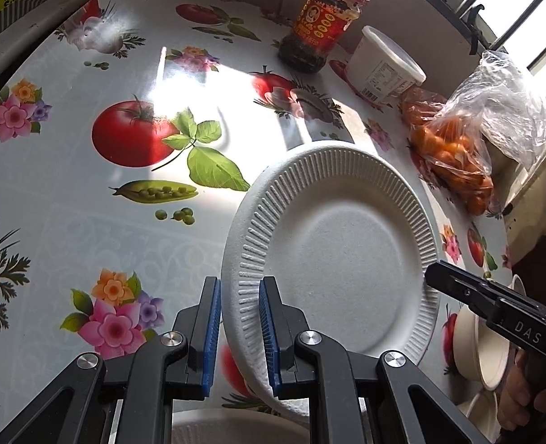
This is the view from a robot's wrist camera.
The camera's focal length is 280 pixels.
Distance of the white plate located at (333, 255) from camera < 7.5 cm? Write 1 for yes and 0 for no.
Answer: 0
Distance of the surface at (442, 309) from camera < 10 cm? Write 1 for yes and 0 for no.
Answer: 0
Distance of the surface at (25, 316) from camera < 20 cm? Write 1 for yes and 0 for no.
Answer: 1
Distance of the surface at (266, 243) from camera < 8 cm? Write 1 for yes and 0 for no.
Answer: 0
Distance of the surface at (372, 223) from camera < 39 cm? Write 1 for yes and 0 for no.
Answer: 1
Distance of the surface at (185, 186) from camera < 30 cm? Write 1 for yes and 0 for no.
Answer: 1
